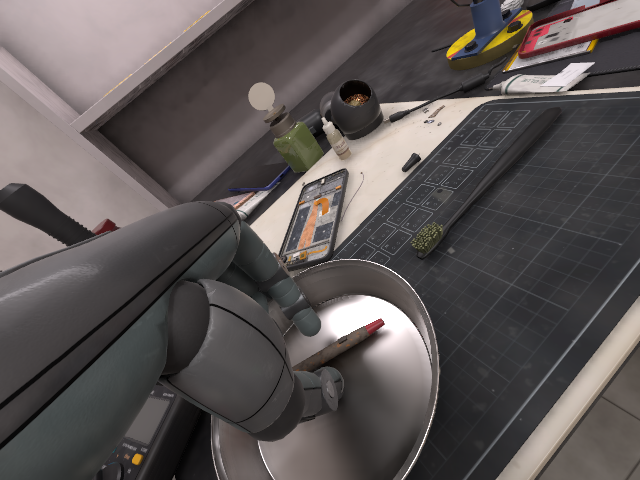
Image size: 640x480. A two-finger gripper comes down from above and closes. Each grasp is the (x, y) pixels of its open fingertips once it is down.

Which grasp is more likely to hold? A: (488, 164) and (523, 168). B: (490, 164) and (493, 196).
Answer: A

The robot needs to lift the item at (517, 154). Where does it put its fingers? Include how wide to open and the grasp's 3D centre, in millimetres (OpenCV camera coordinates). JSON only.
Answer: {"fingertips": [[472, 179], [505, 189]], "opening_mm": 31, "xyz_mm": [137, -46, 240]}

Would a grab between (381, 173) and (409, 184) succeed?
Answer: No

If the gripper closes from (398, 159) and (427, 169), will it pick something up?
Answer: Yes

